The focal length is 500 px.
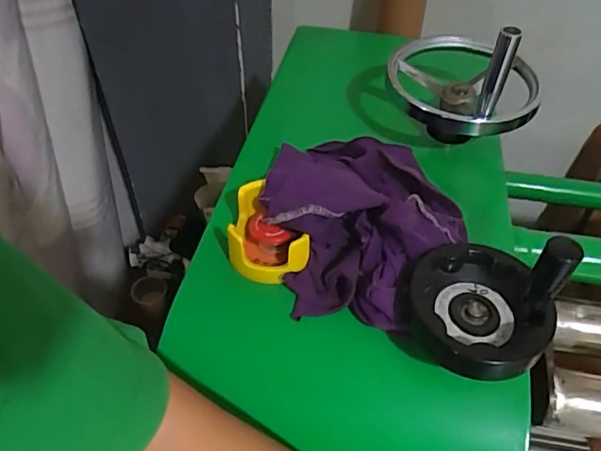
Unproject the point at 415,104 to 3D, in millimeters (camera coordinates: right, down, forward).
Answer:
(106, -112, 457)

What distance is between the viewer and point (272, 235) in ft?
1.301

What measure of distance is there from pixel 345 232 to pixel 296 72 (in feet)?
1.582

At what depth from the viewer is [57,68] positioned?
94.7 centimetres

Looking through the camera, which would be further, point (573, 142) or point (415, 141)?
point (573, 142)

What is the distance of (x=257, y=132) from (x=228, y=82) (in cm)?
10.9

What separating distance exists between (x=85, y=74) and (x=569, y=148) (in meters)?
1.271

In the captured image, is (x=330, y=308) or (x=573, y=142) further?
(x=573, y=142)

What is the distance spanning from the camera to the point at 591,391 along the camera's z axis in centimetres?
39.6

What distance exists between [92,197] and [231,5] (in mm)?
536

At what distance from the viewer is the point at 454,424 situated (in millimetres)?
387

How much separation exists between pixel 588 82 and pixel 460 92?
85.9 centimetres

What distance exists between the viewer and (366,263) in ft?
1.223

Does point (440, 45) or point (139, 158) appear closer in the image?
point (440, 45)

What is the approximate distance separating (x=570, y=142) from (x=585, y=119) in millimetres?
96

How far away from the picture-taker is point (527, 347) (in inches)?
12.15

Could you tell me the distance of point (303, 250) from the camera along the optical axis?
1.257 ft

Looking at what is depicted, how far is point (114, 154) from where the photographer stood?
1.148 metres

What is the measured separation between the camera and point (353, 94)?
61.5 cm

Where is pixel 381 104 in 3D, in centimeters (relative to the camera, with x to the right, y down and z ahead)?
(9.6, -14.2, 58.3)

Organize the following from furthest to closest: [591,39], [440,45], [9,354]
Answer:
[591,39]
[440,45]
[9,354]

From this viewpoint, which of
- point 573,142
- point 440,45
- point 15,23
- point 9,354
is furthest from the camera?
point 573,142

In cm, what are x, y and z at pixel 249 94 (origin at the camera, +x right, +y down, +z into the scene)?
(-10.3, -26.7, 101.5)
